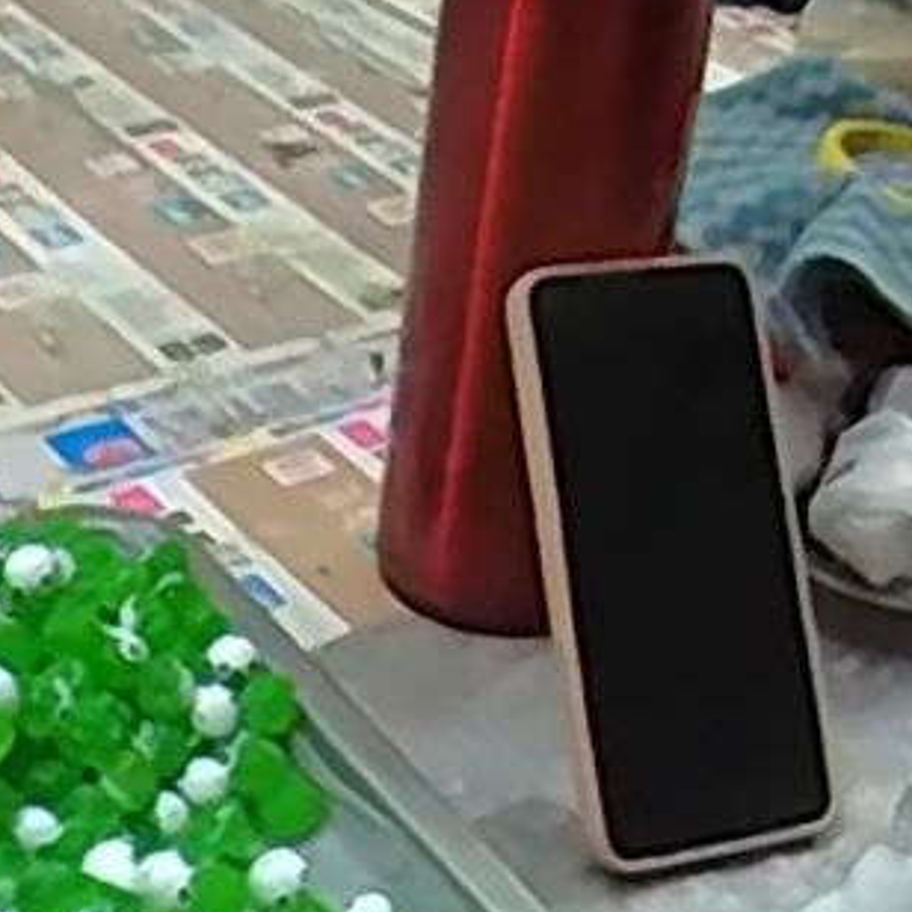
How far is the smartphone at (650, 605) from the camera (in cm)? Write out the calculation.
Opposite edges: (619, 261), (724, 864)
True span across the line of sight ≈ 17.0 cm
Span in pixels = √((724 - 619)² + (864 - 261)²) = 612 px
Focal length ≈ 1930 px
Depth = focal length · true span / span in pixels = 1930 · 17.0 / 612 = 53.6 cm
